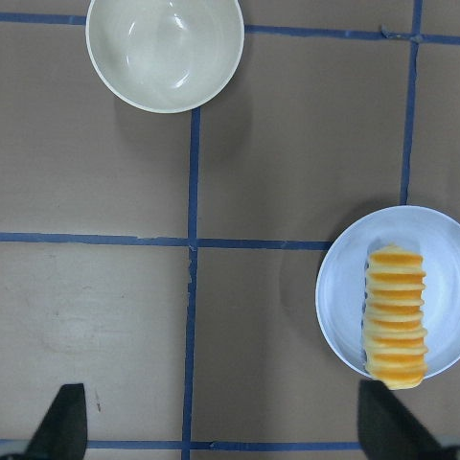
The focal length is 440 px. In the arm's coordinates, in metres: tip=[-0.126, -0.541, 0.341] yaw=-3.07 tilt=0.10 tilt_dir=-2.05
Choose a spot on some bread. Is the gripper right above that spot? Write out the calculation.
Bread: at (394, 331)
Spot straight below the gripper: (181, 274)
Error right in the picture ≈ 0.221 m
Error up in the picture ≈ -0.061 m
Picture right, in the arm's axes = (cos(yaw), sin(yaw)) = (cos(-3.07), sin(-3.07)) = (-0.997, -0.072)
Picture up, in the arm's axes = (-sin(yaw), cos(yaw)) = (0.072, -0.997)
Move = error right × picture right + error up × picture up = 0.221 × (-0.997, -0.072) + (-0.061) × (0.072, -0.997) = (-0.225, 0.045) m
New position = tip + move = (-0.126, -0.541) + (-0.225, 0.045) = (-0.351, -0.496) m
Distance to move = √((-0.225)² + 0.045²) = 0.229 m
Lined up (within 0.02 m)? 0.229 ≥ 0.02, so no
